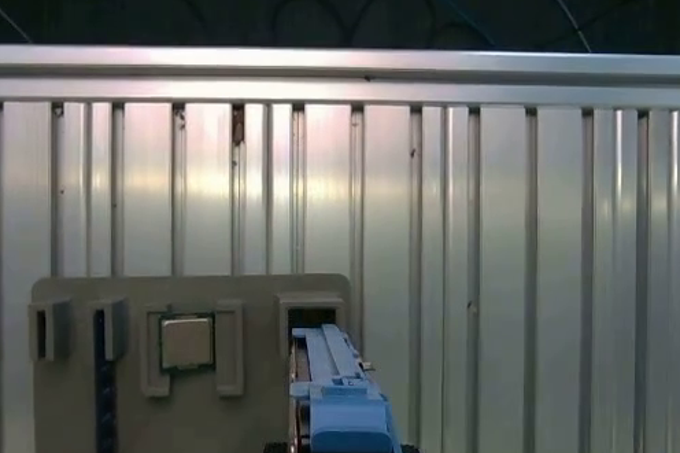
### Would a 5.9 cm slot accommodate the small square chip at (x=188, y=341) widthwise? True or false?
True

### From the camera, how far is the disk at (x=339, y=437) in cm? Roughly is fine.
12 cm

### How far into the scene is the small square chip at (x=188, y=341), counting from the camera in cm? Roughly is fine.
35 cm

